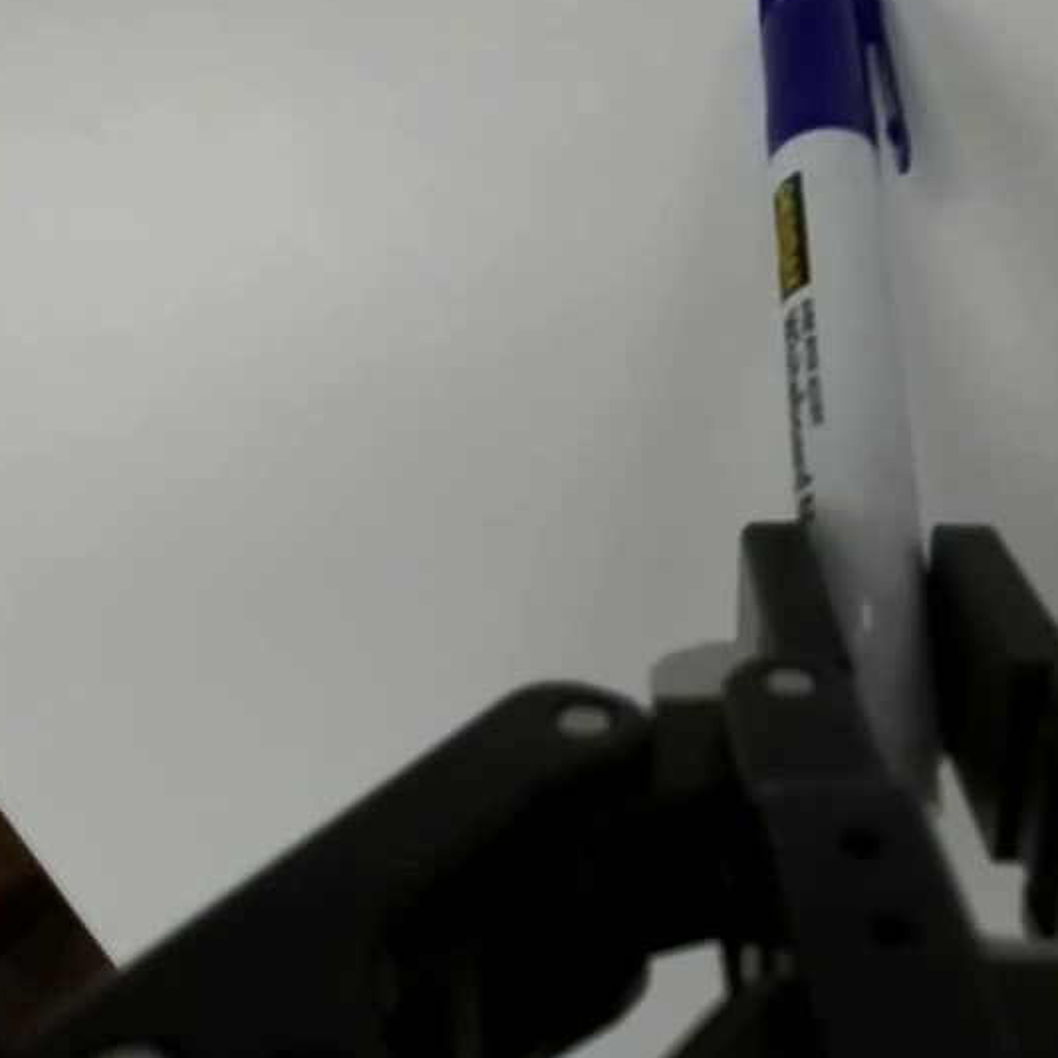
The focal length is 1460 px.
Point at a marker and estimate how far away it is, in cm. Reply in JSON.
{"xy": [824, 46], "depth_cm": 20.6}
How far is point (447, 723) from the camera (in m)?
0.276
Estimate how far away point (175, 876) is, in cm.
30.1
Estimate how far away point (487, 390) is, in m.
0.259
